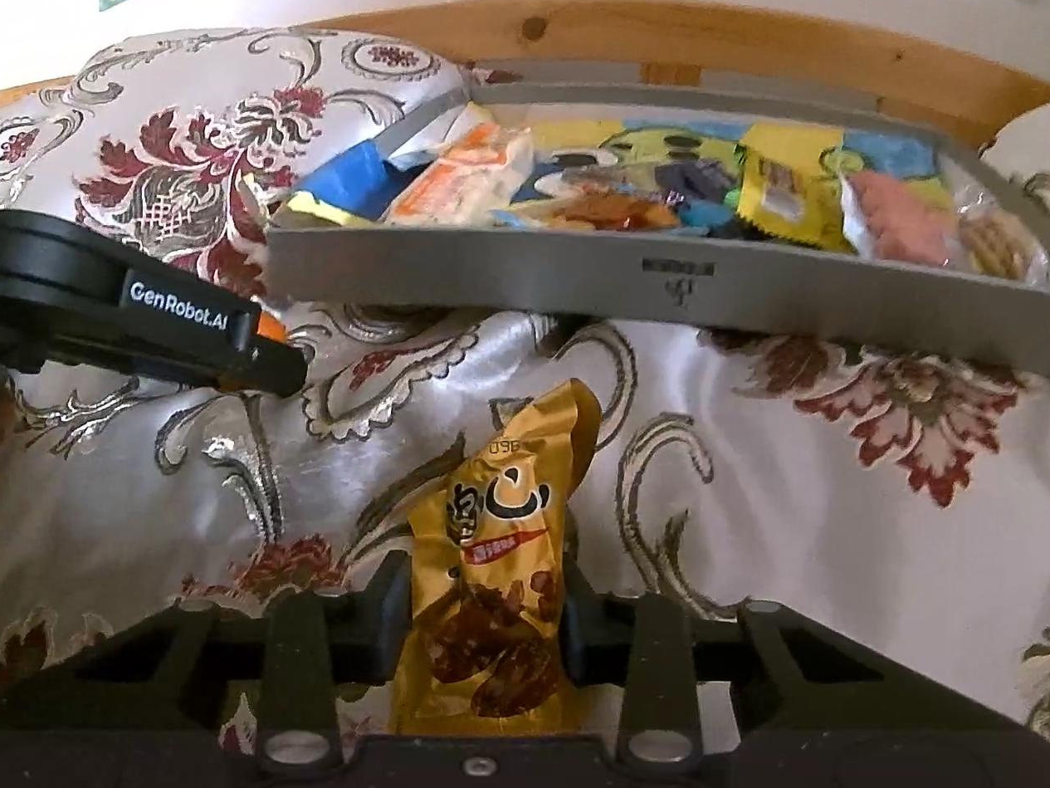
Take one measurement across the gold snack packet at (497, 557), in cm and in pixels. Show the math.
Real span ≈ 3.2 cm
Opposite edges: (410, 551), (562, 562)
Span in the image = √((562 − 410)² + (562 − 551)²) = 152 px
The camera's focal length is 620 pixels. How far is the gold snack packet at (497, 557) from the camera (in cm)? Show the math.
Distance = focal length × real span / span in the image = 620 × 3.2 / 152 = 13.1 cm
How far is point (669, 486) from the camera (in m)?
0.168
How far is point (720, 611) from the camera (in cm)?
15.1
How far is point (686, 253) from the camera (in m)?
0.191
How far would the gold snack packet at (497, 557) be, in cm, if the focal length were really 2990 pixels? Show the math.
Distance = focal length × real span / span in the image = 2990 × 3.2 / 152 = 62.9 cm
